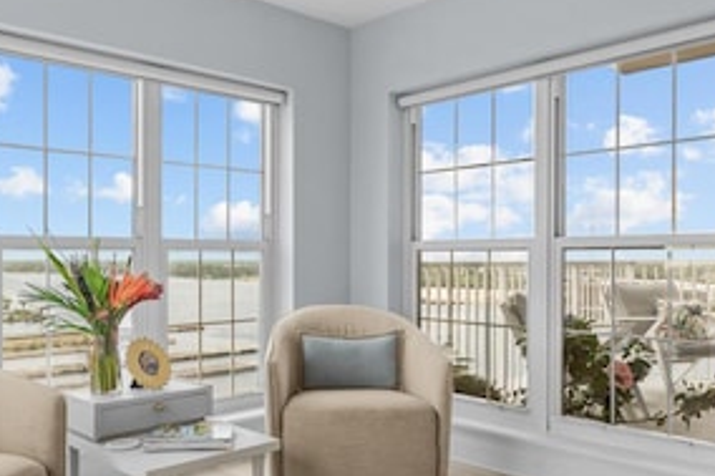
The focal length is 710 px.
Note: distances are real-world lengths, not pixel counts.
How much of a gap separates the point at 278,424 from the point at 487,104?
84.3 inches

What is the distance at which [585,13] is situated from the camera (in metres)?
3.45

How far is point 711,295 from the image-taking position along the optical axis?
3.17 m

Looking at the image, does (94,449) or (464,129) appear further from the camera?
(464,129)

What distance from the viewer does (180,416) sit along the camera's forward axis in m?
2.65

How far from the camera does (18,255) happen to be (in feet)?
10.3

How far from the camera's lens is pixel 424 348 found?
321 cm

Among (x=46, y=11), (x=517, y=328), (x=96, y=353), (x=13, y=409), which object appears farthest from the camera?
(x=517, y=328)

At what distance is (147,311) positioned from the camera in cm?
359

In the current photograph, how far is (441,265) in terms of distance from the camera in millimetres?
4235

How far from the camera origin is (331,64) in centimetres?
446

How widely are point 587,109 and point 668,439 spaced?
1.59m

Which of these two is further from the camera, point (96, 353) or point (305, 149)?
point (305, 149)

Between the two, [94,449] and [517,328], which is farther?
[517,328]

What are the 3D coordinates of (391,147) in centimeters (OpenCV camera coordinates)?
(19, -54, 432)

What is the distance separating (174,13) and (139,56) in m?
0.31

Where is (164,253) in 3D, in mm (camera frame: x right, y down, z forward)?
(-1040, 84, 3704)

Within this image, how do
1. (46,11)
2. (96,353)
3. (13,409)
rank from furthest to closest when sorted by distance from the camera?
(46,11)
(96,353)
(13,409)

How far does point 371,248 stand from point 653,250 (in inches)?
64.7

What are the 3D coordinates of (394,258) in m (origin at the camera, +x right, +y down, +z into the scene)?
(0.20, 0.13, 4.30)

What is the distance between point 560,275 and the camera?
3656mm

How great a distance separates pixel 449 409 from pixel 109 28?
2.38 m

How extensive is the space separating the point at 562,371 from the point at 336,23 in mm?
2470
